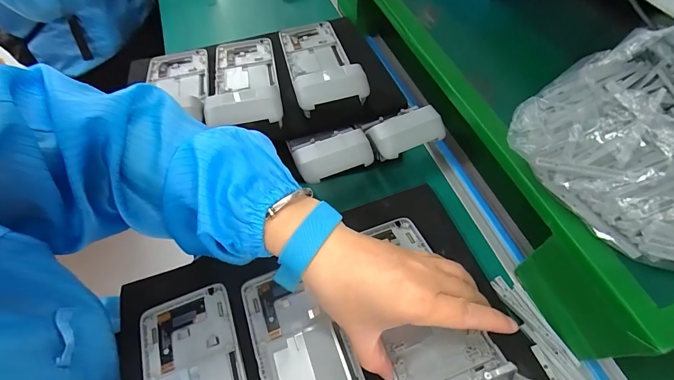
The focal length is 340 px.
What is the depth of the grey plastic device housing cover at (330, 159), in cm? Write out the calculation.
Endpoints: (295, 165), (368, 139)
Actual size ≈ 8.2 cm
Size in pixels = √((368 - 295)² + (165 - 139)²) = 77 px
Depth = focal length · actual size / size in pixels = 340 · 8.2 / 77 = 36.2 cm
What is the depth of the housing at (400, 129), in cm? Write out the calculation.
Endpoints: (372, 146), (441, 117)
Actual size ≈ 8.3 cm
Size in pixels = √((441 - 372)² + (146 - 117)²) = 75 px
Depth = focal length · actual size / size in pixels = 340 · 8.3 / 75 = 37.6 cm
